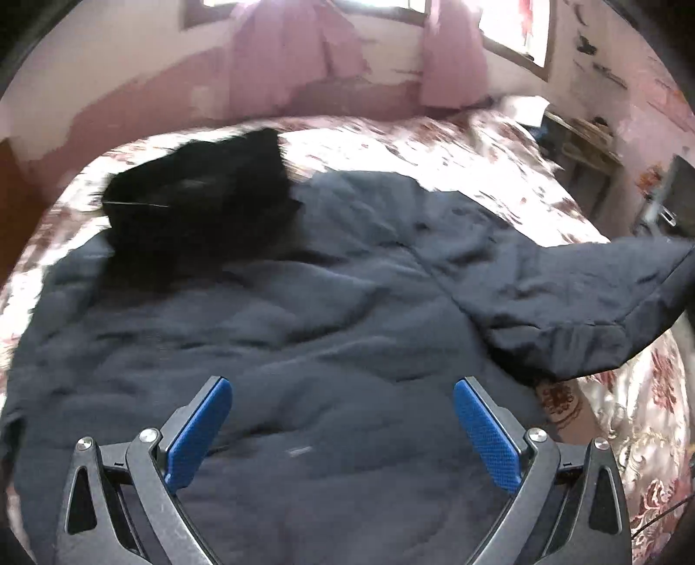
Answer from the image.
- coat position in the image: <270, 330>
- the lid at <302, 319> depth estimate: Lid not found.
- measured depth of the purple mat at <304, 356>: No purple mat in view.
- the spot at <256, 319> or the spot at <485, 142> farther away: The spot at <485, 142>.
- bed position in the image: <434, 148>
